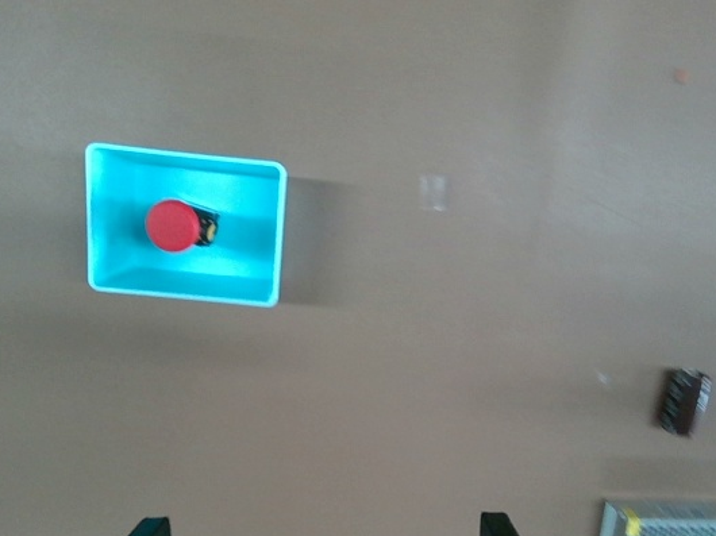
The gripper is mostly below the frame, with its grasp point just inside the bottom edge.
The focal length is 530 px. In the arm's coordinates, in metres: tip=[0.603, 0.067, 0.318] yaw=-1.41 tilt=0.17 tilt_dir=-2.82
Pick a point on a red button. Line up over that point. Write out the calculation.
Red button: pixel (173, 222)
Where the gripper would land: (340, 307)
Error right in the image ~ -0.119 m
Error up in the image ~ 0.084 m
Image right, in the arm's axes = (cos(yaw), sin(yaw)) = (cos(-1.41), sin(-1.41)) = (0.160, -0.987)
Image up, in the arm's axes = (-sin(yaw), cos(yaw)) = (0.987, 0.160)
Move = error right * image right + error up * image up = -0.119 * (0.160, -0.987) + 0.084 * (0.987, 0.160) = (0.064, 0.131) m
Goal = tip + move = (0.603, 0.067) + (0.064, 0.131) = (0.667, 0.198) m
Distance to move = sqrt(0.064**2 + 0.131**2) = 0.146 m
Lined up before moving (within 0.02 m)? 0.146 >= 0.02, so no
